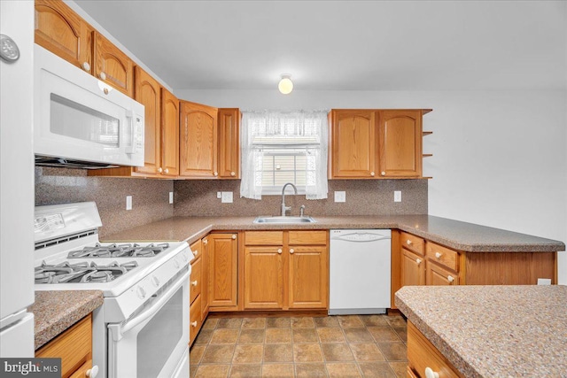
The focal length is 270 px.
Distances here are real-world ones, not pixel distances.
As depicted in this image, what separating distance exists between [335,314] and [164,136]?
85.5 inches

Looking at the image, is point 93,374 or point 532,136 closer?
point 93,374

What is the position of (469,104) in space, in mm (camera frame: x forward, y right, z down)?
(3133, 2158, -974)

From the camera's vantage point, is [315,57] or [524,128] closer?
[315,57]

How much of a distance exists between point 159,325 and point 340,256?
1.66 meters

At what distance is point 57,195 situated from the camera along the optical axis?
4.84ft

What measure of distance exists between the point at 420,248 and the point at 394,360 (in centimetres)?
84

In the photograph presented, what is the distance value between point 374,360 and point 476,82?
2.92 metres

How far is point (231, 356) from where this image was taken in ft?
6.42

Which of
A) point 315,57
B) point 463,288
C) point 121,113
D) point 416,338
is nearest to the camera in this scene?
point 416,338

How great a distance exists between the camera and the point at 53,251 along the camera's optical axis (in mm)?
1326

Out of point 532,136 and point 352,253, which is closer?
point 352,253

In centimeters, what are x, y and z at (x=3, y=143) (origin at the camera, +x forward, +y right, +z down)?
(51, -53, -9)

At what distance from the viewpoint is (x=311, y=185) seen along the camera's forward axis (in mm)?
2998

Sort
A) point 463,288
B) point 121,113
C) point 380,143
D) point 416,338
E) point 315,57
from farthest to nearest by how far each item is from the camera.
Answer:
point 380,143 → point 315,57 → point 121,113 → point 463,288 → point 416,338

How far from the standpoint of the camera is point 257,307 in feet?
8.13

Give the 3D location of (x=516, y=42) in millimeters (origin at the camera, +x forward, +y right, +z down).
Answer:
(2109, 1819, -1146)

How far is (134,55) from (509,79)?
366cm

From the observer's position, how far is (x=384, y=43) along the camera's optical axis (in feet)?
6.92

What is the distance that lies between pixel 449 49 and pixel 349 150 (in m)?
1.16

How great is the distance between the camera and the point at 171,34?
6.44 feet

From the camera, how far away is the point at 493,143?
3139 mm

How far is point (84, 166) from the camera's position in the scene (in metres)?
1.49
